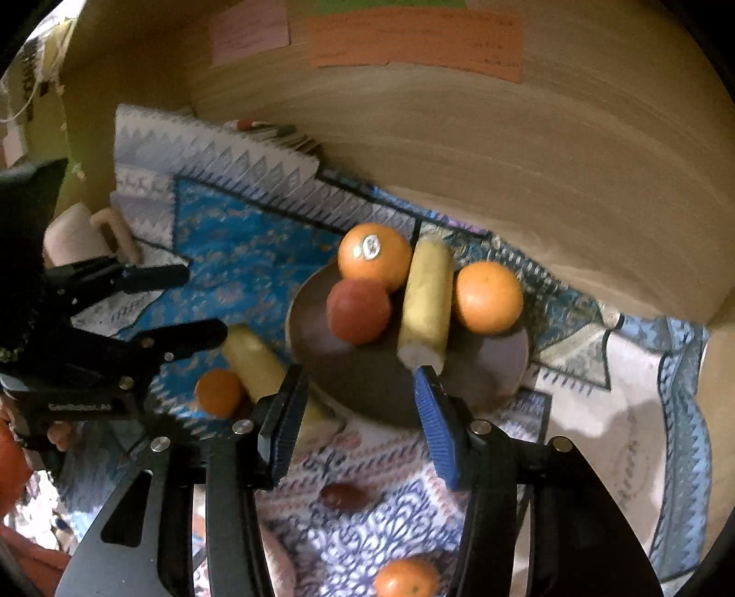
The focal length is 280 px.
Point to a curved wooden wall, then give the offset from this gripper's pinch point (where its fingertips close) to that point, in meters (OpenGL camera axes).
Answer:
(504,137), offset (0.124, 0.180, -0.062)

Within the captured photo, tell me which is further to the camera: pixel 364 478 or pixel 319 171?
pixel 319 171

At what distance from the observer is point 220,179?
0.229 meters

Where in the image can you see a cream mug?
[75, 235]

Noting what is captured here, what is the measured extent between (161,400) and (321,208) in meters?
0.237

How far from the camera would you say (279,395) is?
9.1cm

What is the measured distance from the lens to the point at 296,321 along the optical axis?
216 mm

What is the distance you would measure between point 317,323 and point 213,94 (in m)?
0.385

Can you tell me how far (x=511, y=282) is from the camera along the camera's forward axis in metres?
0.200

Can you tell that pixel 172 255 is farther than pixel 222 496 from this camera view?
Yes

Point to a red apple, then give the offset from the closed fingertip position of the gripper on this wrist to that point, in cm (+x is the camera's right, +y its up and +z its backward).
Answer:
(359, 312), offset (-0.2, 3.1, -6.5)

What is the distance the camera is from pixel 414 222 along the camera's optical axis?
285 millimetres

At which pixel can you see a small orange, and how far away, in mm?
[218, 392], 174 mm

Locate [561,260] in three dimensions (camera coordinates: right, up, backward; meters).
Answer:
(0.203, 0.045, -0.232)

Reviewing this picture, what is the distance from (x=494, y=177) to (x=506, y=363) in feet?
0.537

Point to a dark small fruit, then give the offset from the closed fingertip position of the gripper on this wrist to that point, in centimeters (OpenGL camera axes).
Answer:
(342,498), offset (-1.1, -7.6, -0.8)

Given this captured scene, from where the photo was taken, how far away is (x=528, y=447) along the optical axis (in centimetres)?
6.5

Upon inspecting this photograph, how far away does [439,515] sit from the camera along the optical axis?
0.133 meters

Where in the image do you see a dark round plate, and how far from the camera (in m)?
(368, 380), 0.193 m

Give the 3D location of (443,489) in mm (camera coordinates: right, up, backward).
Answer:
(52, -116, -145)

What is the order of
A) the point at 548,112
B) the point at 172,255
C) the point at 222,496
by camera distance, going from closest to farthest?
the point at 222,496, the point at 548,112, the point at 172,255

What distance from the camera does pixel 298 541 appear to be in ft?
0.407

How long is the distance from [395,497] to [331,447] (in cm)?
5.4
